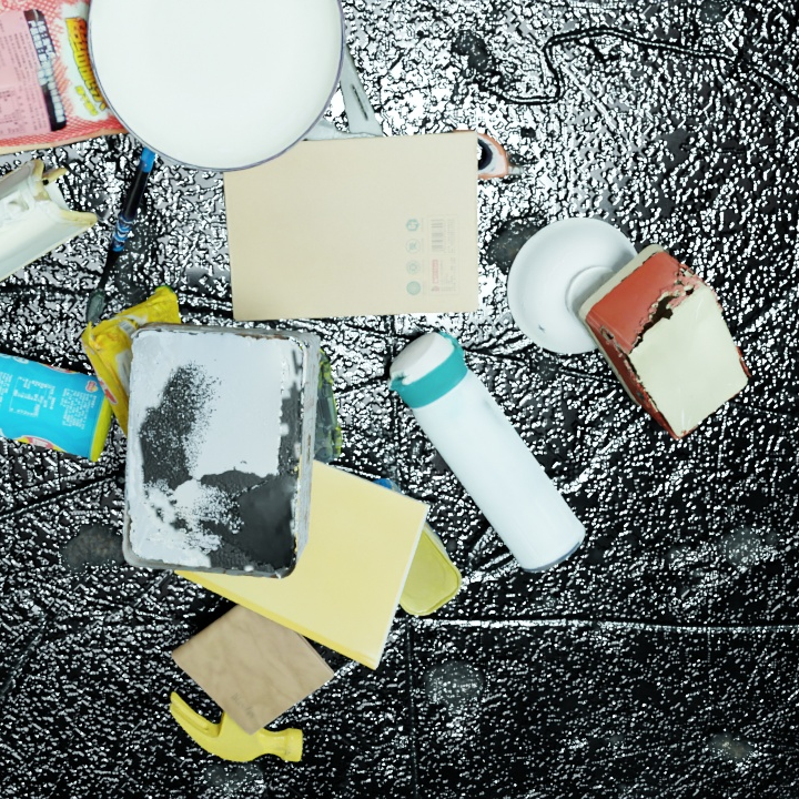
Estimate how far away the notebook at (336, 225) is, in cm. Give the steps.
Endpoints: (225, 222), (477, 222)
True size: about 20.8 cm
Size in the image = 477 - 225 = 252 px
Focal length: about 1020 px
Depth = focal length * true size / size in the image = 1020 * 20.8 / 252 = 84.2 cm
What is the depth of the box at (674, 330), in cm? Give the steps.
Endpoints: (616, 273), (723, 404)
True size: about 13.7 cm
Size in the image = sqrt((723 - 616)^2 + (404 - 273)^2) = 169 px
Depth = focal length * true size / size in the image = 1020 * 13.7 / 169 = 82.7 cm
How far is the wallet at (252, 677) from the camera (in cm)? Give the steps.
Endpoints: (217, 618), (290, 708)
True size: about 10.3 cm
Size in the image = sqrt((290 - 217)^2 + (708 - 618)^2) = 116 px
Depth = focal length * true size / size in the image = 1020 * 10.3 / 116 = 90.6 cm
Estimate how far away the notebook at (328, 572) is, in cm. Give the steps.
Endpoints: (177, 572), (377, 668)
True size: about 18.7 cm
Size in the image = sqrt((377 - 177)^2 + (668 - 572)^2) = 222 px
Depth = focal length * true size / size in the image = 1020 * 18.7 / 222 = 85.9 cm
